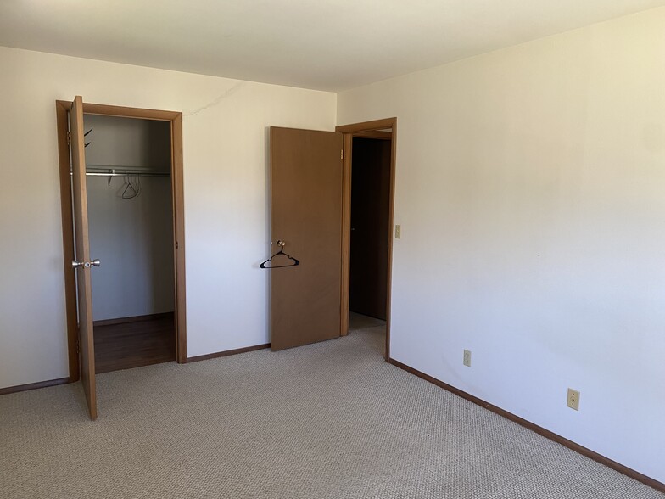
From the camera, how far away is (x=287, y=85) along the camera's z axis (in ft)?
13.6

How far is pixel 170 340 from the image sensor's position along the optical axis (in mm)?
4500

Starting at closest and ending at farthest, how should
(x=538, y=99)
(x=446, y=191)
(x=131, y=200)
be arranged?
(x=538, y=99)
(x=446, y=191)
(x=131, y=200)

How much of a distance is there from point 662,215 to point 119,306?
4.73 m

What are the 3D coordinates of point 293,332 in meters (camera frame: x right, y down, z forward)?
(-0.35, 0.74, 4.33)

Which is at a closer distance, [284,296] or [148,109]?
[148,109]

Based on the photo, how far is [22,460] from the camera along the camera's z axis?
8.26 feet

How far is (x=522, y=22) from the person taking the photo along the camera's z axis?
8.11 feet

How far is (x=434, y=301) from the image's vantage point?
3551mm

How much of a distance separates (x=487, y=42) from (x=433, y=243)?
4.47 ft

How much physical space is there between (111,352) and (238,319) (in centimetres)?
111

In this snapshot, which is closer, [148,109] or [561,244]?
[561,244]

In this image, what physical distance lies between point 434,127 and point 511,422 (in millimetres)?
2024

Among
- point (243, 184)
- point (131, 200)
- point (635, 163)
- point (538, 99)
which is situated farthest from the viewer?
point (131, 200)

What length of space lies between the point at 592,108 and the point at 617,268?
0.84 metres

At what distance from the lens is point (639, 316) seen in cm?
239

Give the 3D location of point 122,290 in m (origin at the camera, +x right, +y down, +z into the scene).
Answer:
(-2.19, 0.43, 5.06)

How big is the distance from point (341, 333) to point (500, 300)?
6.40ft

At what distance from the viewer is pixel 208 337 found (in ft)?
13.3

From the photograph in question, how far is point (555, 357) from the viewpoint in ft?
9.14

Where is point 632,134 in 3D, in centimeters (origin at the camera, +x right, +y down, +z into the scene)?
(146, -56, 236)

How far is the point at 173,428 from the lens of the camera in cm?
288
